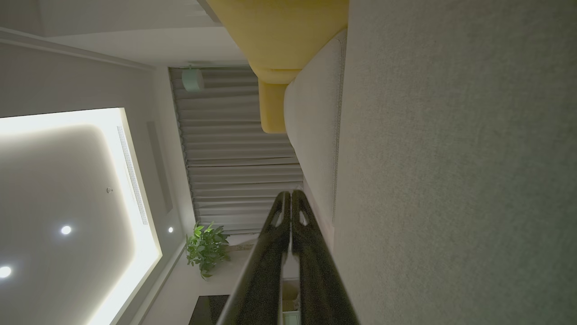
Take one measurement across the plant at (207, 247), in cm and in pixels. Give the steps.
True size: about 75.7 cm
Opposite edges: (206, 228), (209, 276)
Apparent size = sqrt((209 - 206)^2 + (276 - 228)^2) = 48 px
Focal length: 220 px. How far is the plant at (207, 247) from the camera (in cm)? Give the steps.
Depth = focal length * true size / apparent size = 220 * 75.7 / 48 = 347.0 cm
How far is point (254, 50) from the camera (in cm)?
93.3
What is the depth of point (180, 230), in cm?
419.5
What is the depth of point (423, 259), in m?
0.171
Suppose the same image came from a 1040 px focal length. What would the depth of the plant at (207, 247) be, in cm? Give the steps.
Depth = focal length * true size / apparent size = 1040 * 75.7 / 48 = 1640.2 cm
